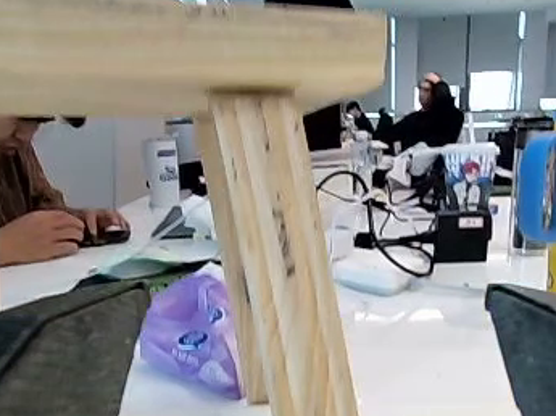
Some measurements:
> Depth estimate for the spot at pixel (x=190, y=316), please. In mm, please.
408 millimetres
> For this image, determine the depth of the spot at pixel (x=297, y=94). In mm, please.
205 millimetres
> How much more distant than the spot at pixel (x=62, y=92) is the spot at pixel (x=356, y=318) (mm)?
315 millimetres
> whats closer to the camera the spot at pixel (x=273, y=129) or the spot at pixel (x=18, y=44)
the spot at pixel (x=18, y=44)
> If I'm looking through this camera, how far away is the spot at pixel (x=120, y=13) (mm)?
170 millimetres
